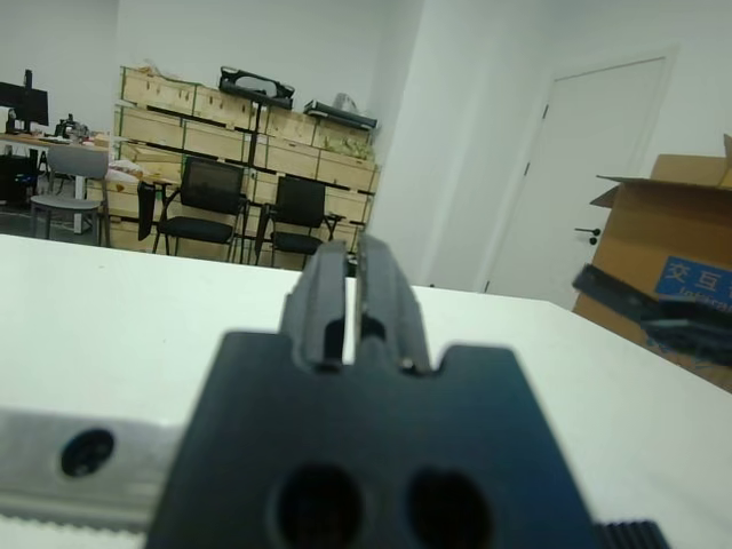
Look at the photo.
Prompt: Which sits further from the lens, the spot at (482,249) or the spot at (259,188)? Tell me briefly.
Response: Looks like the spot at (482,249).

Prompt: Which has the lower depth value, the spot at (605,345) or the spot at (615,40)? Tell me briefly.
Response: The spot at (605,345).

Prompt: Give the 3D distance separating the spot at (421,97) and the spot at (247,130). Tell me briefly.
Response: My estimate is 1.51 m.

Prompt: What distance separates the spot at (421,97) from the camera? Tell me briefly.
Response: Roughly 2.93 m from the viewpoint.

